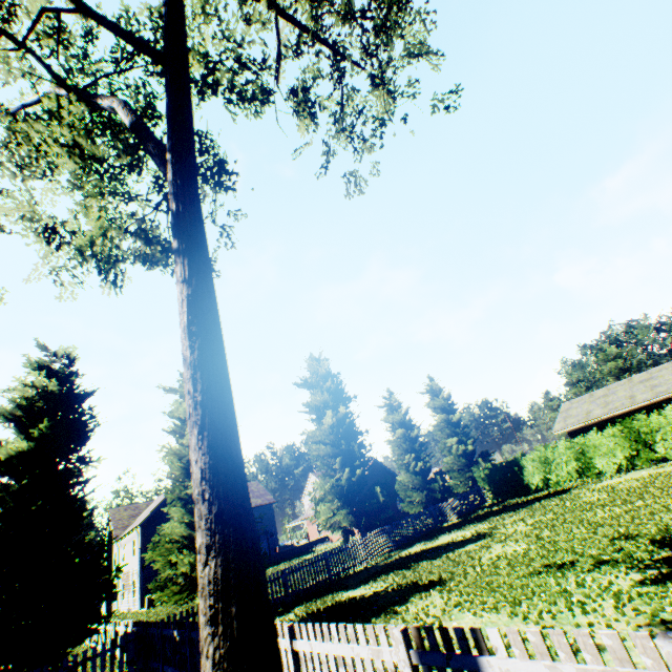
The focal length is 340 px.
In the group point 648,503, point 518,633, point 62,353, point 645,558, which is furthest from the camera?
point 62,353

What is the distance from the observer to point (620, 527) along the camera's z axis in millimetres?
10062

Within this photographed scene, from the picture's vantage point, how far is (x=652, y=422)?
20859 millimetres

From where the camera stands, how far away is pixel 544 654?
2699 mm

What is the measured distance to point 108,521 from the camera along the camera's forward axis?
1756 inches

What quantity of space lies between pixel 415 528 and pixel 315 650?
18.5 meters

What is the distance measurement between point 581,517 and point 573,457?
42.4 feet

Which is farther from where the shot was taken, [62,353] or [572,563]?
[62,353]

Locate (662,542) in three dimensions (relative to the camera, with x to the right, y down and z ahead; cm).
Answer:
(772, 488, 795)

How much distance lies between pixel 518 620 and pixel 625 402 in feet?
80.5

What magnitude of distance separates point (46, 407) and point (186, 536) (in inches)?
312

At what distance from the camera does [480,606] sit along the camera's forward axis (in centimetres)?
779

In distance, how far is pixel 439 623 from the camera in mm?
7418

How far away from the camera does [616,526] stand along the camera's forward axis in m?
10.2

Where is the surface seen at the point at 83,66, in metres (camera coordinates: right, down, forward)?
(-8.55, -9.12, 11.38)

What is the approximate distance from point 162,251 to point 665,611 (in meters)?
11.3

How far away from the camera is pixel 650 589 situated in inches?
238

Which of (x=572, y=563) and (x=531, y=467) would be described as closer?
(x=572, y=563)

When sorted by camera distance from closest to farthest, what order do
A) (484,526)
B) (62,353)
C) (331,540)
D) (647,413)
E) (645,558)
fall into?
(645,558)
(62,353)
(484,526)
(647,413)
(331,540)

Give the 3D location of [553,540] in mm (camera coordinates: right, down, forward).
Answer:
(7026, 6586, 10836)

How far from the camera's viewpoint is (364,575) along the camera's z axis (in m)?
15.1

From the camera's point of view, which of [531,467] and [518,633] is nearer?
[518,633]

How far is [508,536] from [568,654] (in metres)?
13.4
